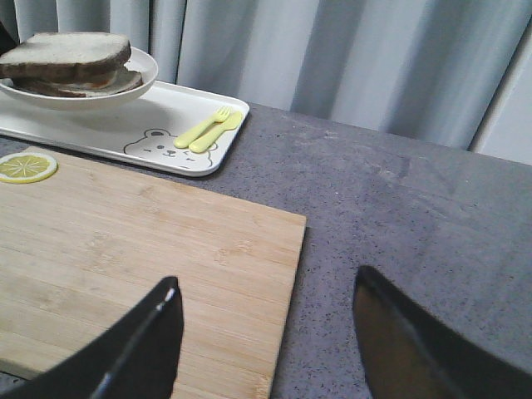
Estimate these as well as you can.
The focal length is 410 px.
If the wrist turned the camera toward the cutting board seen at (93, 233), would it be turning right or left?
Left
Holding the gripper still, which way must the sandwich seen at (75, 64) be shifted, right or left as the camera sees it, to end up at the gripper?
Right
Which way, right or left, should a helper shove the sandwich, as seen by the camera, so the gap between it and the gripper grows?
Left
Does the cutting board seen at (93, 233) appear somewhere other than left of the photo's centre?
No
